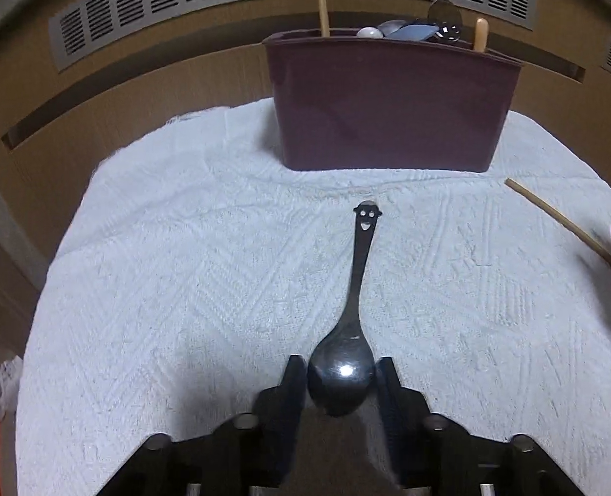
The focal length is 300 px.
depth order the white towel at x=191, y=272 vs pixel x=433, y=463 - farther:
The white towel at x=191, y=272.
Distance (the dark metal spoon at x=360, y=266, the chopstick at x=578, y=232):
7.3 inches.
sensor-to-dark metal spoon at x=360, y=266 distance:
6.3 inches.
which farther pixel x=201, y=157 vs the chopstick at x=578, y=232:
Pixel x=201, y=157.
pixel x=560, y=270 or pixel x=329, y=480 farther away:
Pixel x=560, y=270.
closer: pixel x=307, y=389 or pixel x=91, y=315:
Pixel x=307, y=389.
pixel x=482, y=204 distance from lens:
7.5 inches.
